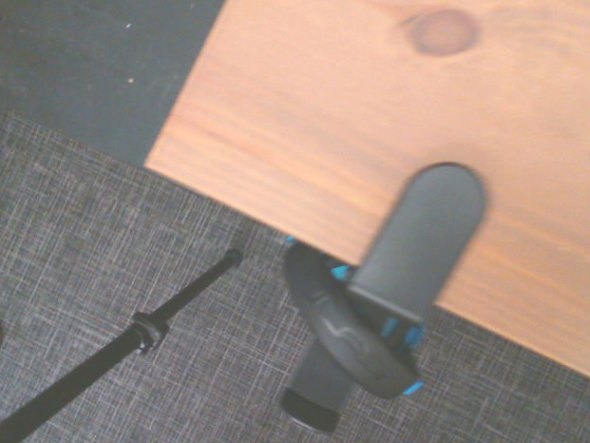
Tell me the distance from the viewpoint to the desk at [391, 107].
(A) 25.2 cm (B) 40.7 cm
A
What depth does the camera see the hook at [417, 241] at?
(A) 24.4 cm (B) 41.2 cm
A
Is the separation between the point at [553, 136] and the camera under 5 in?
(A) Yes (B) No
B
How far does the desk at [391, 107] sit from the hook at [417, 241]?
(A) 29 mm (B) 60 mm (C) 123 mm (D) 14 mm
B
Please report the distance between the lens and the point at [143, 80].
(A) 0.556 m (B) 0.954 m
A
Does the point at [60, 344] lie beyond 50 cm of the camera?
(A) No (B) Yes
B
